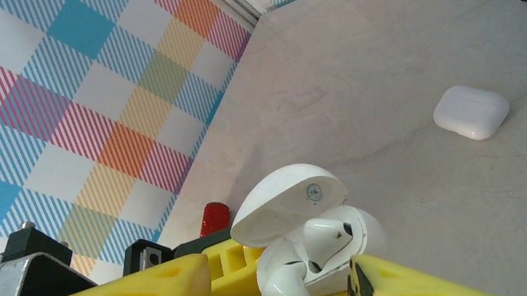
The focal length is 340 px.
Question: With the camera at the origin and axes x right, y down, z forward, what are the coordinates of the white earbud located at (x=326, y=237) in centimeters?
Answer: [1.6, 2.9, 10.6]

